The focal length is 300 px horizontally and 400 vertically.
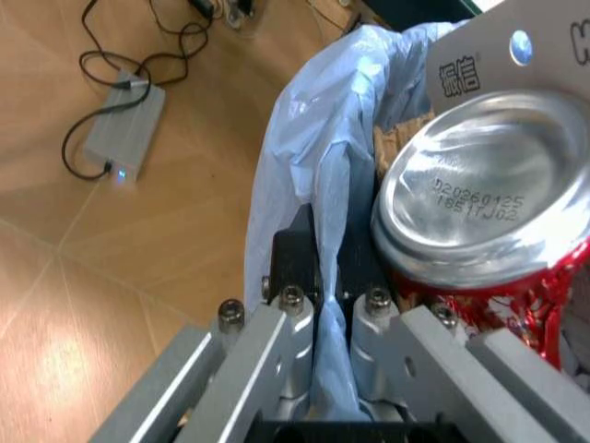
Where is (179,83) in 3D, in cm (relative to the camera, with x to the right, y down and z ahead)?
(-40.2, -37.4, 105.0)

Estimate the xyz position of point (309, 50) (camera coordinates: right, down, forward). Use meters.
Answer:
(0.083, -0.648, 1.477)

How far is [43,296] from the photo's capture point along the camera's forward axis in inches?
26.43

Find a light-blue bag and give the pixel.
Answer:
(304,185)

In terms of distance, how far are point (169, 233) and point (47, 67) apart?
0.51m

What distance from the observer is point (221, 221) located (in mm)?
937

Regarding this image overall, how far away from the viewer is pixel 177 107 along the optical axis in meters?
1.01

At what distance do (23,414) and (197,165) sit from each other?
0.61m

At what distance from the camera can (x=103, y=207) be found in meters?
0.80

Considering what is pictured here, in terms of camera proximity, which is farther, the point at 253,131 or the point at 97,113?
the point at 253,131

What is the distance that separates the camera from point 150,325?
74.8 cm

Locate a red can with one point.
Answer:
(488,202)

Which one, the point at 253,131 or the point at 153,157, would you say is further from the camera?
the point at 253,131

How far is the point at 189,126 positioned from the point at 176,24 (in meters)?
0.37

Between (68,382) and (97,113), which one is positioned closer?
(68,382)

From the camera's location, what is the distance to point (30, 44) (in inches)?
33.88

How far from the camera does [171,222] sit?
0.86 meters

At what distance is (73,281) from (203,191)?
1.257 ft

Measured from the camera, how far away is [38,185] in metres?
0.74
